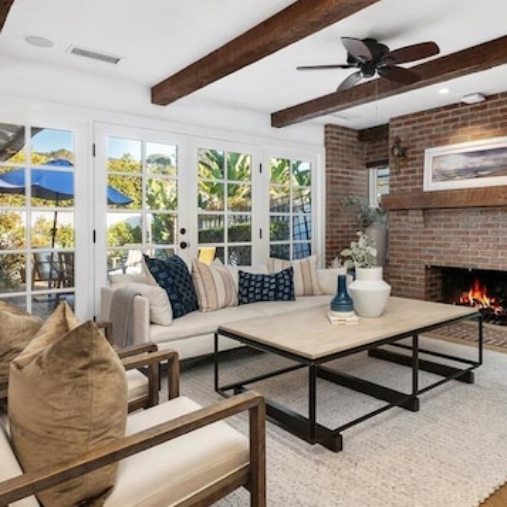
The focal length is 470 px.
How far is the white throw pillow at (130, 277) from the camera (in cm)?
392.6
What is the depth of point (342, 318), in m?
3.00
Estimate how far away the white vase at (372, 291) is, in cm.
312.9
